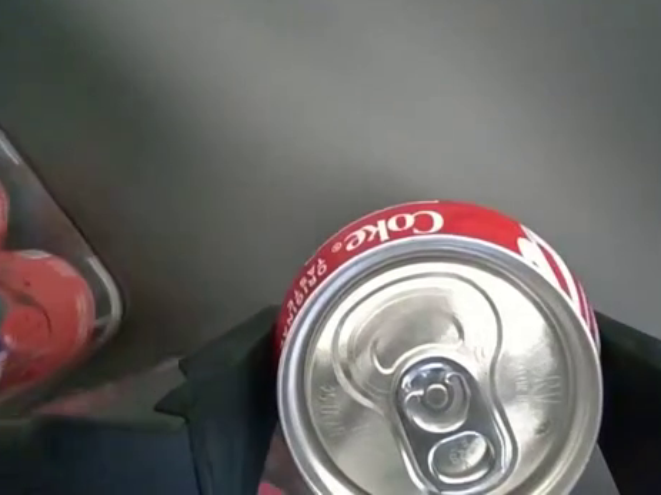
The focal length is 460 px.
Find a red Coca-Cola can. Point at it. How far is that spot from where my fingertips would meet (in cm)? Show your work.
Where the fingertips would meet: at (432, 321), depth ≈ 10.9 cm
Red Coca-Cola can: at (439, 393), depth ≈ 7.4 cm
Forward = object depth - fingertip depth = 7.4 - 10.9 = -3.5 cm
Right of the fingertips ≈ -0.2 cm
Down from the fingertips ≈ 0.6 cm
Distance = √(forward² + right² + down²) = √((-3.5)² + (-0.2)² + 0.6²) = 3.6 cm
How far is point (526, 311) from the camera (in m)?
0.077
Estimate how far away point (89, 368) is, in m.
0.246
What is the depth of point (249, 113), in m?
0.235
